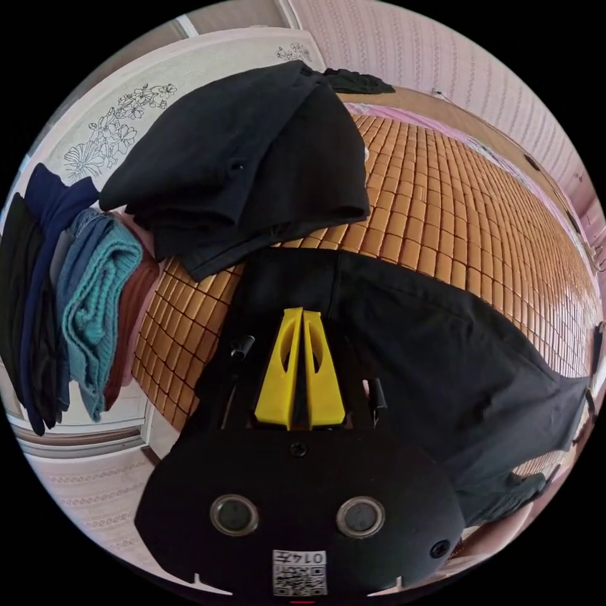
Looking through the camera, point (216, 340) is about 18.2 cm away.
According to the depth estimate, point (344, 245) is 17.0 cm from the camera.
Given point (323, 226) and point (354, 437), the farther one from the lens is point (323, 226).
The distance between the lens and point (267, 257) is 17.5 cm.
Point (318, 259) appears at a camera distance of 16.9 cm.
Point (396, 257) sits 16.6 cm from the camera.
